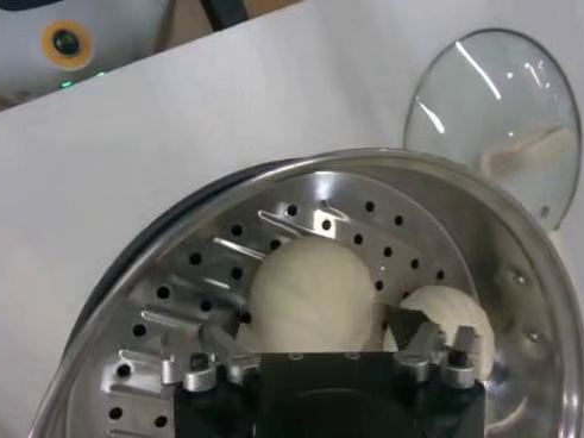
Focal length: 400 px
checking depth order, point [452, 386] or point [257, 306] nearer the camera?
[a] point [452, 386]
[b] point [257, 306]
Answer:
a
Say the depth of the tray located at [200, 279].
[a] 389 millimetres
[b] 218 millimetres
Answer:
b
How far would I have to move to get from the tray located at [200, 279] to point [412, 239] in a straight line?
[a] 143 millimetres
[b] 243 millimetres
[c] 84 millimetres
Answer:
a
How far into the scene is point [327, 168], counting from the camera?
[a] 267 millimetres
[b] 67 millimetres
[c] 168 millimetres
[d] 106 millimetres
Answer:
c
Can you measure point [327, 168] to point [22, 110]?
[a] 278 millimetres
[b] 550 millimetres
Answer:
a
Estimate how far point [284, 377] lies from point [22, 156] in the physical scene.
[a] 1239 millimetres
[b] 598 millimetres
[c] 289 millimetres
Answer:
c
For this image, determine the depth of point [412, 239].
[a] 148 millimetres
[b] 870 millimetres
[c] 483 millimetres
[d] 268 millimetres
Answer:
d
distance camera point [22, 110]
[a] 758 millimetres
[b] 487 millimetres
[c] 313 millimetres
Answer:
c
